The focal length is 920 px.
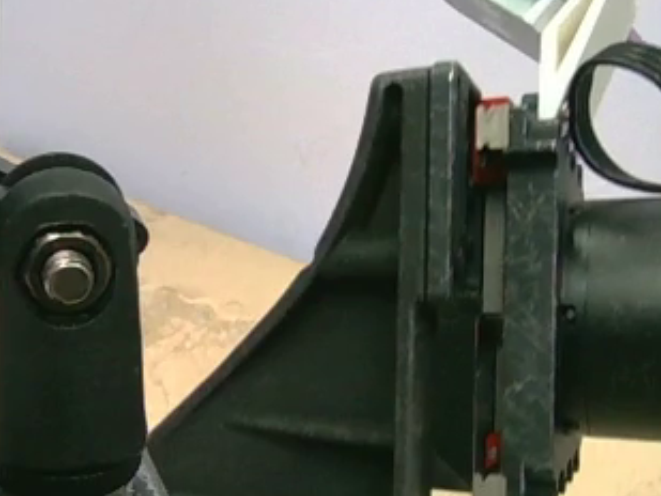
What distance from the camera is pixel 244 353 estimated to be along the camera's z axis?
0.698 feet

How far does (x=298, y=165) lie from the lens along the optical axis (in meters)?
0.735

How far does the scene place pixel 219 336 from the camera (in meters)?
0.609

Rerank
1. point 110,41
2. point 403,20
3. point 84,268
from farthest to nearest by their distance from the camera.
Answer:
point 110,41 → point 403,20 → point 84,268

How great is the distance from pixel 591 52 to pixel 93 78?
0.641 metres

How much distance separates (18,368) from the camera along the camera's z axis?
3.87 inches

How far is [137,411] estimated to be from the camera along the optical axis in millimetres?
103

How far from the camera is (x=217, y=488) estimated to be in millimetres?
216

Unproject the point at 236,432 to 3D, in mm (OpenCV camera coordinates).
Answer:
(-23, 44, 215)

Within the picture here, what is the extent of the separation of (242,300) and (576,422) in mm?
457

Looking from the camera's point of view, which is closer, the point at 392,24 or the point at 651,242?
the point at 651,242

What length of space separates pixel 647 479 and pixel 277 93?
371mm

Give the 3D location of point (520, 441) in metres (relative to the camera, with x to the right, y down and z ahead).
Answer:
(0.038, 0.041, 0.202)

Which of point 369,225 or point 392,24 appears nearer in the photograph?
point 369,225

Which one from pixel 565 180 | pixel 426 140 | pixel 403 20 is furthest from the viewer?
pixel 403 20

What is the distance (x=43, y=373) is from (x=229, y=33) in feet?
2.148

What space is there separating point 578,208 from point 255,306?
447 mm

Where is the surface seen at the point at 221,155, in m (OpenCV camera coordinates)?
(-0.092, -0.076, 0.763)

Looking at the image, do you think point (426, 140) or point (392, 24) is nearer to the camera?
point (426, 140)

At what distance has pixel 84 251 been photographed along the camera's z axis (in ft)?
0.325

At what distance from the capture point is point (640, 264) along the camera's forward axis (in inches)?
8.31

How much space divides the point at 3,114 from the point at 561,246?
2.488 feet

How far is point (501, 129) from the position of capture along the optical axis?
8.12 inches
